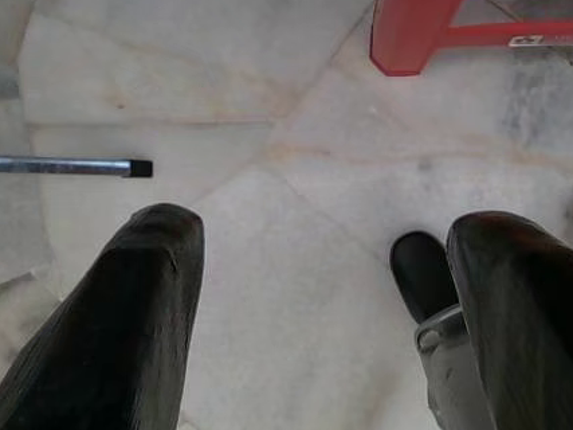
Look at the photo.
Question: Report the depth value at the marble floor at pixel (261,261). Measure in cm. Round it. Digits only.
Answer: 69

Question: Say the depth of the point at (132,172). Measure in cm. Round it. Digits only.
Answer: 69

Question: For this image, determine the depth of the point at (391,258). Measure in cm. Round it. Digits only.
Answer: 65

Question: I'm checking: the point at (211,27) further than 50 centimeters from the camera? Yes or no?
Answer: Yes.

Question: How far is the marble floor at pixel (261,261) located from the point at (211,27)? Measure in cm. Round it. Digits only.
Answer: 30

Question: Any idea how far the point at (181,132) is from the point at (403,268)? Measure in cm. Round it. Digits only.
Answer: 32

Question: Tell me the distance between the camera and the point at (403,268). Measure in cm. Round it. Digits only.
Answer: 63

